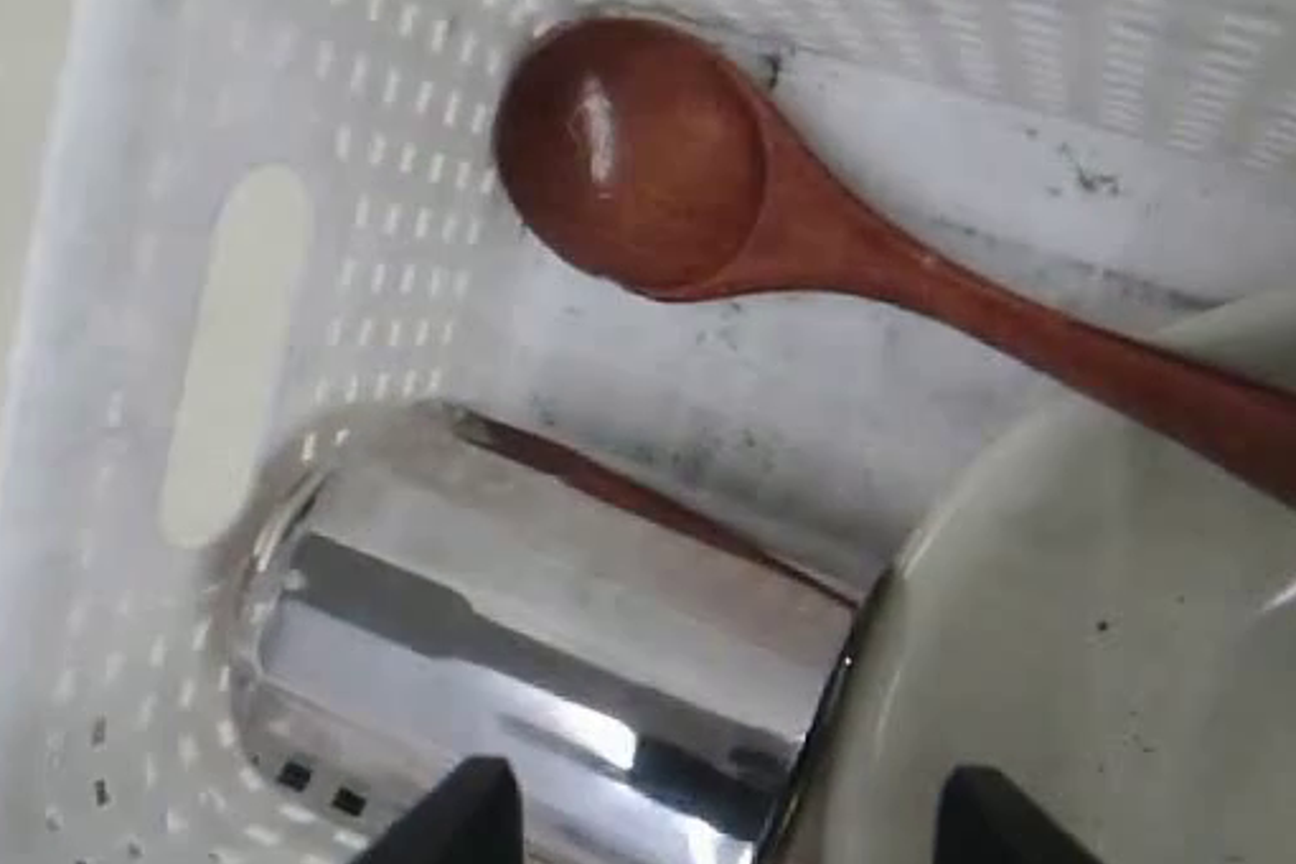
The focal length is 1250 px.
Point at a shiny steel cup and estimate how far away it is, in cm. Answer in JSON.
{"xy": [468, 590], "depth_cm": 16.9}
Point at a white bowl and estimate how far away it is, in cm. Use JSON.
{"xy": [1259, 715], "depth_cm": 18.8}
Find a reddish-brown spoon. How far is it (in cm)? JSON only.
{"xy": [649, 158], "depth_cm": 19.3}
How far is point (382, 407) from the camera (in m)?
0.197
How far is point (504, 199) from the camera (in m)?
0.203
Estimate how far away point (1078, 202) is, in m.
0.186
